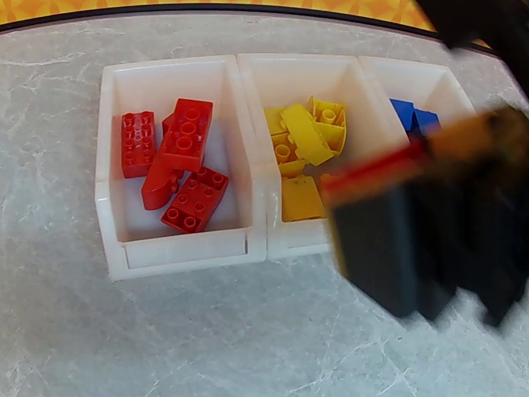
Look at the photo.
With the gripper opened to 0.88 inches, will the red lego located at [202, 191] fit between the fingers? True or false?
false
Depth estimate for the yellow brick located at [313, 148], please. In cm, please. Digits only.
32.7
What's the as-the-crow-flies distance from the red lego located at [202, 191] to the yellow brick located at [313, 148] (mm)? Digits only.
99
